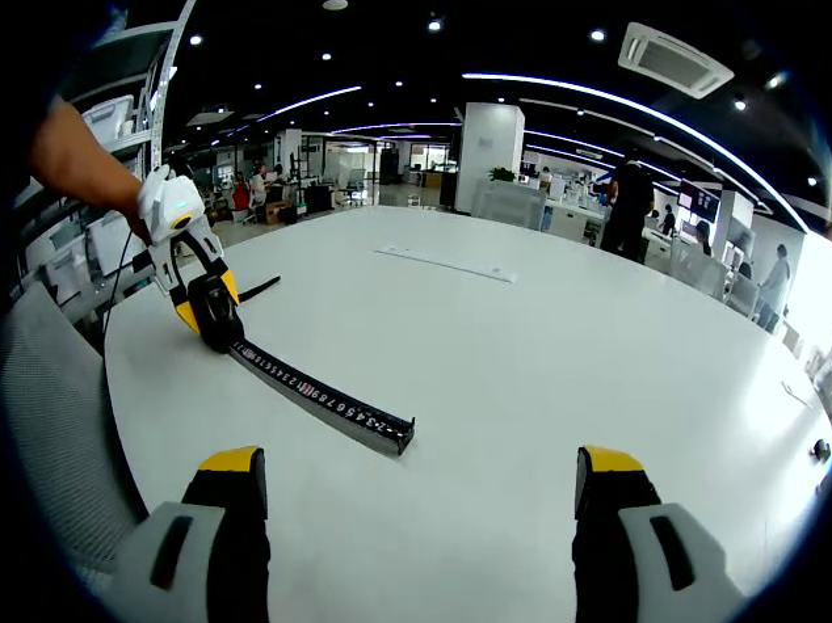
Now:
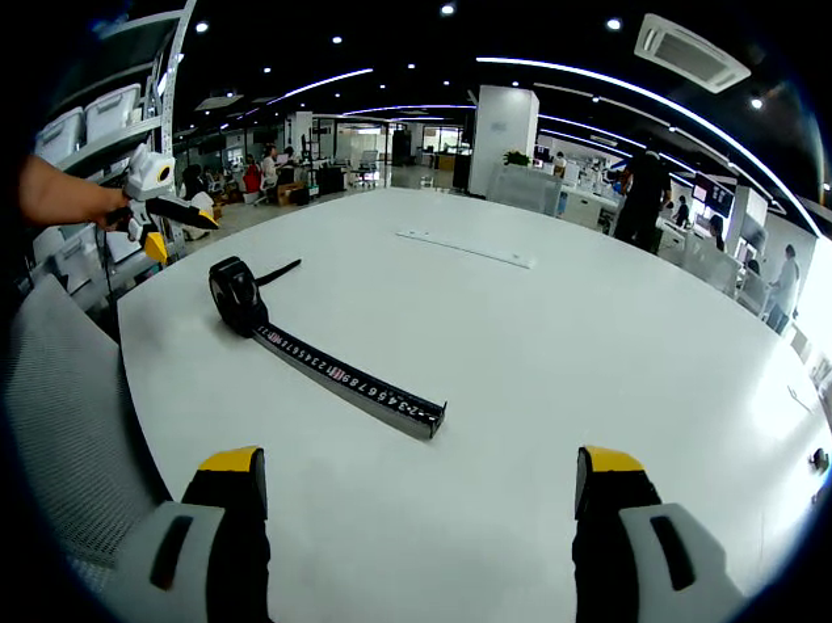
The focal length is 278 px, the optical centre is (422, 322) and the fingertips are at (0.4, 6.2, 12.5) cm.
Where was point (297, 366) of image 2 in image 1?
[269, 382]
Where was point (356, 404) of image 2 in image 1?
[324, 420]
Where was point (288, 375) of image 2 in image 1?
[261, 391]
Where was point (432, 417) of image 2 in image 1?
[400, 434]
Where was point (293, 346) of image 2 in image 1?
[266, 362]
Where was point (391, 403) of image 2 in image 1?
[359, 419]
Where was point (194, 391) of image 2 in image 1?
[171, 404]
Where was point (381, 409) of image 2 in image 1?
[348, 425]
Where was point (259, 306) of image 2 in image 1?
[235, 322]
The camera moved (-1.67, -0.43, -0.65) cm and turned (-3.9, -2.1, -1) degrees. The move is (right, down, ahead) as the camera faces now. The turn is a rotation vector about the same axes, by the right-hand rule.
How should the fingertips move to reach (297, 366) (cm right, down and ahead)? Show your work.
In image 1: (269, 382)
Lens distortion: too large to triangulate
Estimated depth: about 25.6 cm
Right of the camera: about -12.5 cm
Down from the camera: about 4.4 cm
From the fingertips = (right, down, depth) - fingertips = (-12.5, 4.4, 25.6) - (0.4, 6.2, 12.5) = (-12.9, -1.8, 13.1) cm
Is that point where the fingertips would close? no
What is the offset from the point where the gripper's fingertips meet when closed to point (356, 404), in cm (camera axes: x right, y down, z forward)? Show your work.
In image 1: (324, 420)
Lens distortion: too large to triangulate
Estimated depth: about 22.5 cm
Right of the camera: about -5.6 cm
Down from the camera: about 7.0 cm
From the fingertips = (right, down, depth) - fingertips = (-5.6, 7.0, 22.5) - (0.4, 6.2, 12.5) = (-6.0, 0.8, 10.0) cm
Is that point where the fingertips would close? no
